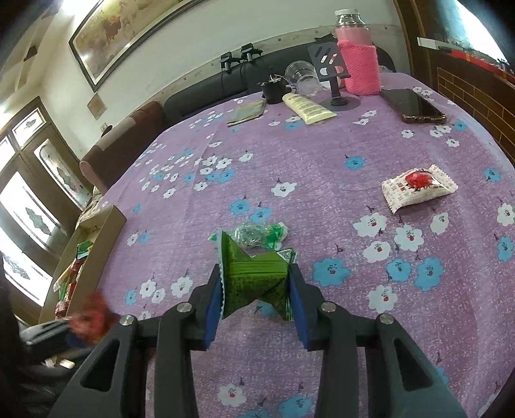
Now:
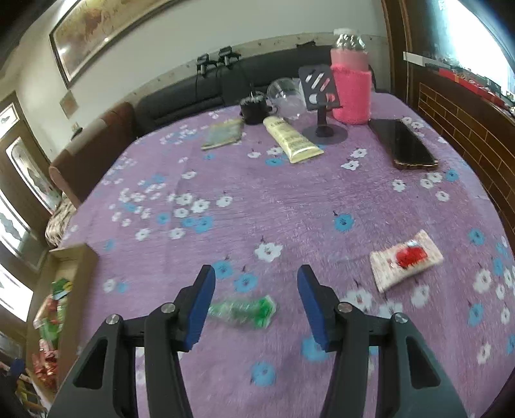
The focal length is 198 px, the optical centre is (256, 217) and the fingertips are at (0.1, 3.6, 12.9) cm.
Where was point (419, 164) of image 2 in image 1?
[427, 117]
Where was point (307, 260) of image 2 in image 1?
[319, 190]
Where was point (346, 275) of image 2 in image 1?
[359, 202]
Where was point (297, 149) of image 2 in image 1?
[312, 113]
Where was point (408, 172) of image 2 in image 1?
[417, 125]
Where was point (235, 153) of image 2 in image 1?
[257, 124]
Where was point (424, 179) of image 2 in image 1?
[433, 130]
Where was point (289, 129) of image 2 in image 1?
[305, 100]
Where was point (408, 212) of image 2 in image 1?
[418, 153]
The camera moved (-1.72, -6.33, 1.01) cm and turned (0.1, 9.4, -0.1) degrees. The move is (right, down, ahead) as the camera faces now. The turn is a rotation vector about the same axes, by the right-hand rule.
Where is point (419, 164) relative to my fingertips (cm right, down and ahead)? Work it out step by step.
Same point in image 1: (427, 117)
Lens distortion: too large to triangulate
Depth ≈ 19.3 cm
Right of the camera ≈ 22.1 cm
Down from the camera ≈ -7.2 cm
From the fingertips = (right, down, depth) − fingertips = (22.1, -7.2, 19.3) − (0.1, 3.6, 12.9) = (22.0, -10.8, 6.4) cm
Would closing now pinch that exact spot? no
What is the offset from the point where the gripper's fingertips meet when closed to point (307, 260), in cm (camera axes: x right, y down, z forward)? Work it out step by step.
Same point in image 1: (319, 190)
Lens distortion: small
With the camera's turn undone = (319, 190) rotated by (-0.1, -9.4, 0.1) degrees = (285, 191)
Shift in y = 191 − 260 = -69 px
Pixels from centre = 191 − 217 = -26 px
Depth = (focal length × move down − pixels from centre × move ahead) ÷ shift = (198 × (-6.33) − (-26) × 1.01) ÷ (-69) = (-1253.34 − (-26.26)) ÷ (-69) = -1227.08 ÷ (-69) = 17.8 cm
Right of the camera ≈ 4.7 cm
Down from the camera ≈ 4.0 cm
From the fingertips = (right, down, depth) − fingertips = (4.7, 4.0, 17.8) − (0.1, 3.6, 12.9) = (4.6, 0.4, 4.9) cm
Would closing now pinch that exact spot? no
